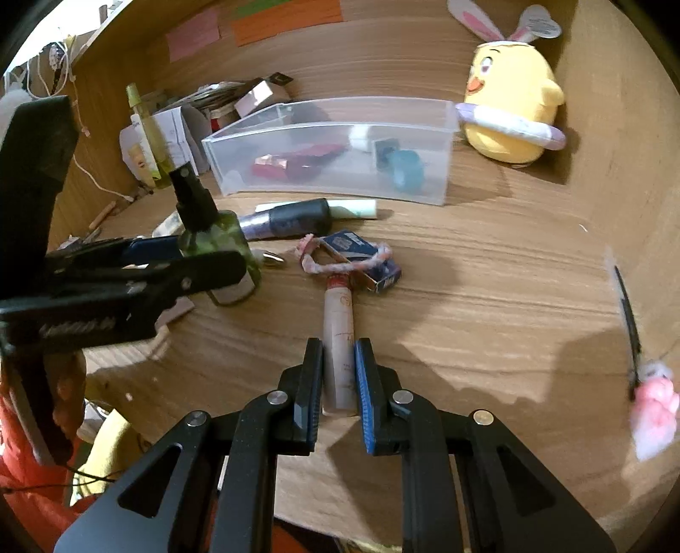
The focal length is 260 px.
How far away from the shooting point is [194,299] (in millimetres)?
178

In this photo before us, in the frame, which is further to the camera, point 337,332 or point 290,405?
point 337,332

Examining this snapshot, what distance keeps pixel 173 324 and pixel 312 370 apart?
0.131m

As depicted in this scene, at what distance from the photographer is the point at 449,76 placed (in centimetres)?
29.3

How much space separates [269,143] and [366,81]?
26.3 centimetres

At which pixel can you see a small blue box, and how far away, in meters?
[364, 254], 0.161 meters

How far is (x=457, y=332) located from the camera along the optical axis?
13.1 centimetres

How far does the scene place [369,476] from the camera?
8.9 centimetres

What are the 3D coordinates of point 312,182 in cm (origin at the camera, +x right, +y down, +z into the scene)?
(-2.2, -9.9, 24.6)

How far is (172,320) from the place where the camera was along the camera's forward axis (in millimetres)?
166

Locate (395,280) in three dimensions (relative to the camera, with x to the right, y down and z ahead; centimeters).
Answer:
(3.8, -0.1, 16.1)

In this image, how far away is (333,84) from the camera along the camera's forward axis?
35.9 cm

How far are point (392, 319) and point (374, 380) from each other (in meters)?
0.064

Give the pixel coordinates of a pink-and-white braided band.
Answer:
[340, 265]

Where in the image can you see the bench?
[489, 297]

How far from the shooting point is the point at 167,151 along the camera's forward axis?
14.26 inches

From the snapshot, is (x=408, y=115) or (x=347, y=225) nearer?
(x=347, y=225)

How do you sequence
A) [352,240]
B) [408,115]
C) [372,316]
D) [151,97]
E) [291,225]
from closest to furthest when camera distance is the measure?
[372,316]
[352,240]
[291,225]
[408,115]
[151,97]

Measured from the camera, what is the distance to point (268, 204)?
0.227 metres

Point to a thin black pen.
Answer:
[629,323]

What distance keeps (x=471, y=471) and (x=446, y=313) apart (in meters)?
0.100

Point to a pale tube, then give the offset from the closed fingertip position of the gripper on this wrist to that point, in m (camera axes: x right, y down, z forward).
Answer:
(339, 336), offset (0.001, -0.012, -0.009)
